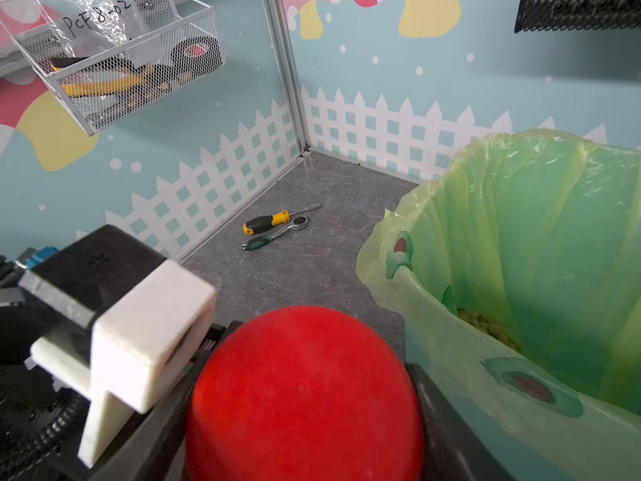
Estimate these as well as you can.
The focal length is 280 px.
the green bag seen at 556,229 distance to camera:
30cm
the bin seen at 556,431 z distance from camera:
18cm
the red lid seen at 305,409 distance to camera:
7cm
